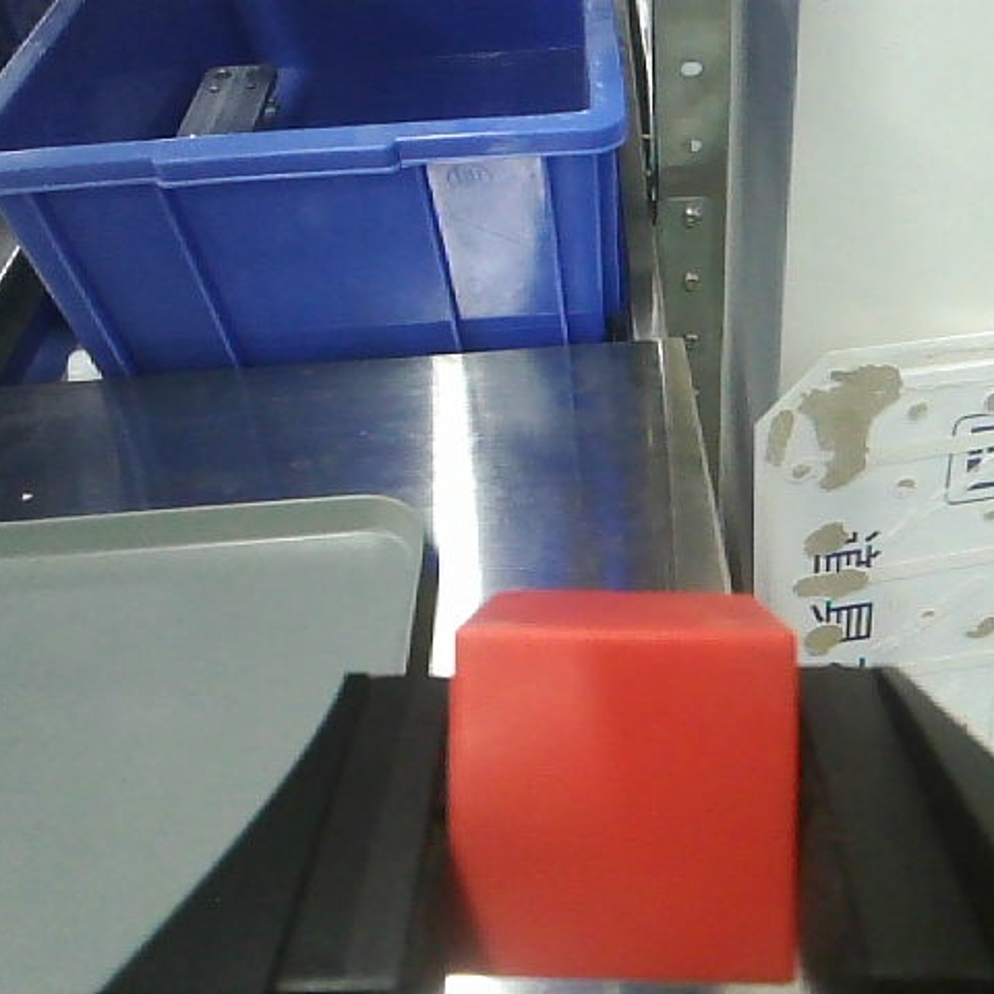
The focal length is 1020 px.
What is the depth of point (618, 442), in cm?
53.6
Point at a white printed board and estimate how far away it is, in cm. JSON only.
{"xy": [930, 500], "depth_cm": 97.4}
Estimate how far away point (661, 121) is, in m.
0.71
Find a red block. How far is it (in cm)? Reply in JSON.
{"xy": [624, 777], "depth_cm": 9.5}
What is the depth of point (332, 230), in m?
0.56
